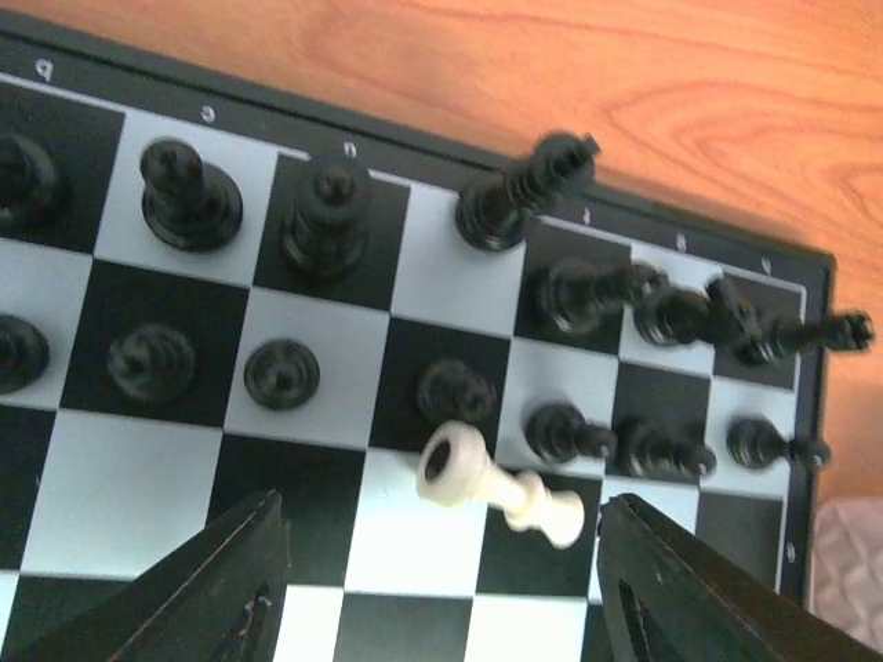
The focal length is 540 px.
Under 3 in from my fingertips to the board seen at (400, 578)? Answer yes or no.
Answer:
yes
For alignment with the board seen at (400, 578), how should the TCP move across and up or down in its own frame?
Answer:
0.010 m left / 0.032 m down
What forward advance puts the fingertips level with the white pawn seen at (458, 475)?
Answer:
0.017 m
